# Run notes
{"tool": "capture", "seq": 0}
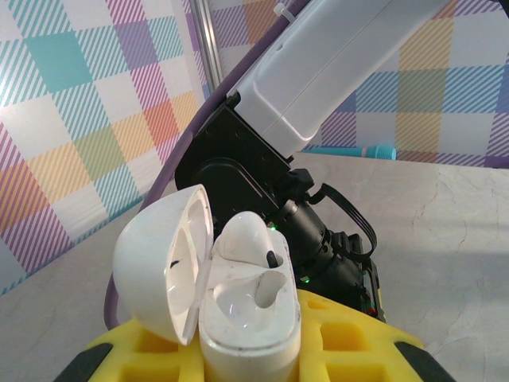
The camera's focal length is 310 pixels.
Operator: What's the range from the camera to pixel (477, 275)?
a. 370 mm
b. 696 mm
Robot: a
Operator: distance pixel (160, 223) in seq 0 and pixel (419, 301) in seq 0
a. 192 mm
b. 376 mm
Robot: b
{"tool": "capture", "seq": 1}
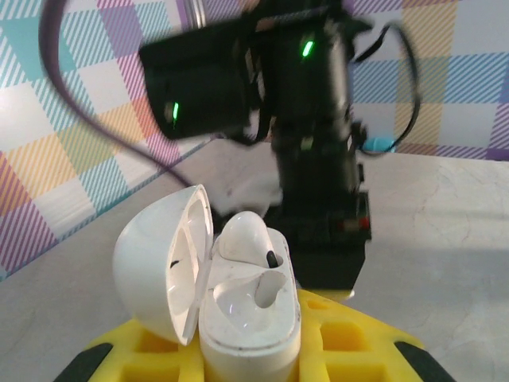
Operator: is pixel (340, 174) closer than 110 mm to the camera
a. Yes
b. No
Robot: b
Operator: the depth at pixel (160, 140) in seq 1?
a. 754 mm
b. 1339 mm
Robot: a
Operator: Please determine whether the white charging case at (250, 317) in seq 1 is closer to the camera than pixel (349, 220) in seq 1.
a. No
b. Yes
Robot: b
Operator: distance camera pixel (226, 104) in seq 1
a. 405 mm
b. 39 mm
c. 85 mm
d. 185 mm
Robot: d
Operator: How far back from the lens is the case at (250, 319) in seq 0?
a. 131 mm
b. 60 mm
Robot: b
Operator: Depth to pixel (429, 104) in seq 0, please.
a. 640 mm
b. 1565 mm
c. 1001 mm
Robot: a
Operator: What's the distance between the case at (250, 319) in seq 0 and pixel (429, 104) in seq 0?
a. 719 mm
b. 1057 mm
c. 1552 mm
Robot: a
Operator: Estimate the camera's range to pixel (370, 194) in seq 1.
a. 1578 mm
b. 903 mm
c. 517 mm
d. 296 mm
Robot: c
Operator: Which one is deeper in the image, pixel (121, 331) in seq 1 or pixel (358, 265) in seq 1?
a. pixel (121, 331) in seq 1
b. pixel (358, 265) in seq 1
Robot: b
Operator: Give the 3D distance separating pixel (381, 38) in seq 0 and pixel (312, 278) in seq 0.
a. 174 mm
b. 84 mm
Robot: a
